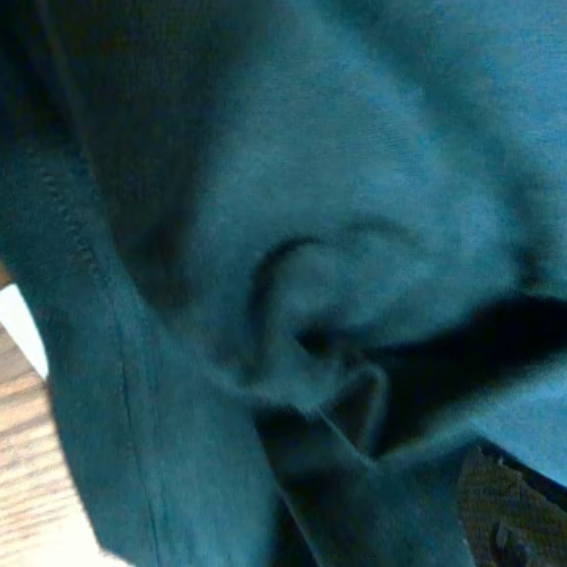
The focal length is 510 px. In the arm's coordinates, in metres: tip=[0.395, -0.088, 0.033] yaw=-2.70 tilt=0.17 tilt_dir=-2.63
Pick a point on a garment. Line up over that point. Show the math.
Garment: at (345, 210)
Going straight down, the gripper lands at: (191, 357)
Gap right in the image ≈ 0.035 m
Gap up in the image ≈ 0.038 m
Image right, in the arm's axes = (cos(yaw), sin(yaw)) = (cos(-2.70), sin(-2.70)) = (-0.904, -0.427)
Image up, in the arm's axes = (-sin(yaw), cos(yaw)) = (0.427, -0.904)
Move = gap right × image right + gap up × image up = 0.035 × (-0.904, -0.427) + 0.038 × (0.427, -0.904) = (-0.015, -0.049) m
Target = tip + move = (0.395, -0.088) + (-0.015, -0.049) = (0.380, -0.137) m
Length of the move = √((-0.015)² + (-0.049)²) = 0.051 m
Lined up to begin with (within 0.02 m)? 0.051 ≥ 0.02, so no
